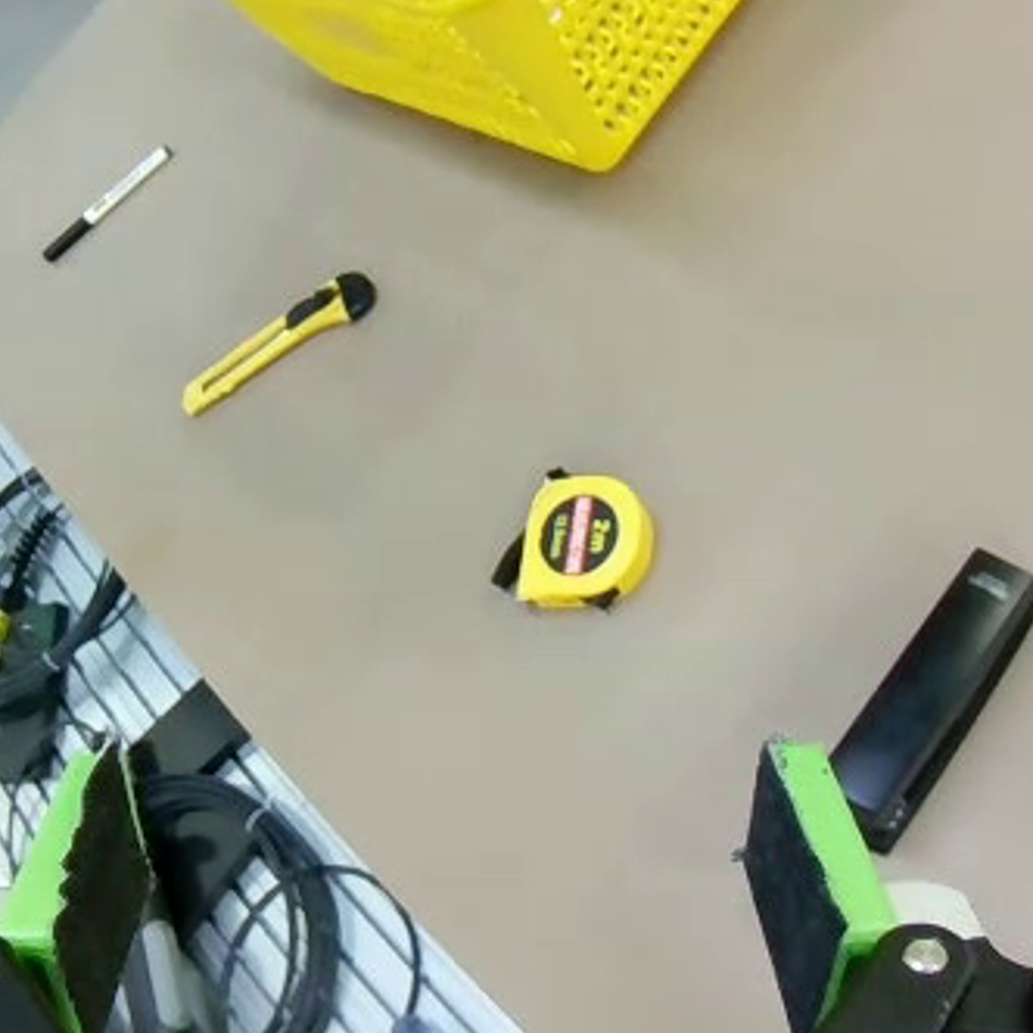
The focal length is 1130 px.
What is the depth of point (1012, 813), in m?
0.37
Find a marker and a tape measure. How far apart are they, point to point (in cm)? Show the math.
Marker: at (150, 166), depth ≈ 86.9 cm
Tape measure: at (577, 555), depth ≈ 49.7 cm
Gap across the image ≈ 38.9 cm
Depth gap = 86.9 − 49.7 = 37.2 cm
Distance = √(gap across the image² + depth gap²) = √(38.9² + 37.2²) = 53.8 cm
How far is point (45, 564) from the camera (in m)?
0.94
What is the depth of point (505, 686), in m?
0.51
